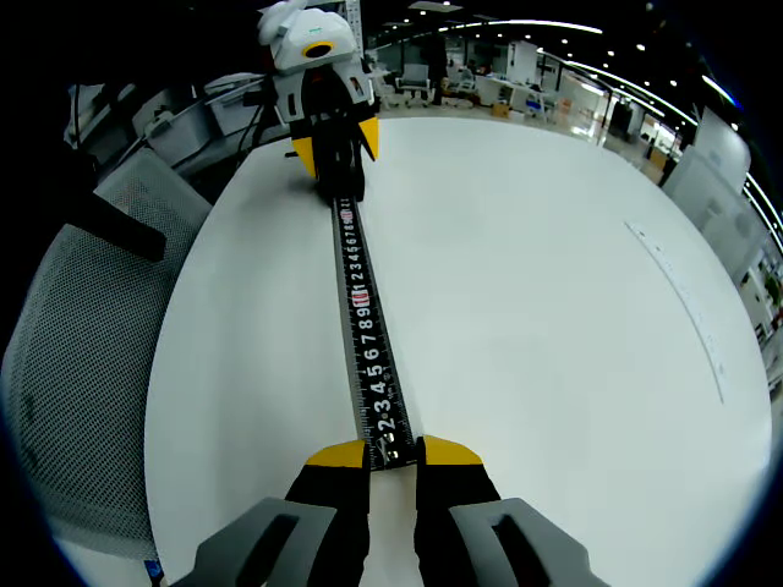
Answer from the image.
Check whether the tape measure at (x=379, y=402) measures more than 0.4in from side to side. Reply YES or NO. YES.
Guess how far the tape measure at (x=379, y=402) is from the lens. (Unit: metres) About 0.126m.
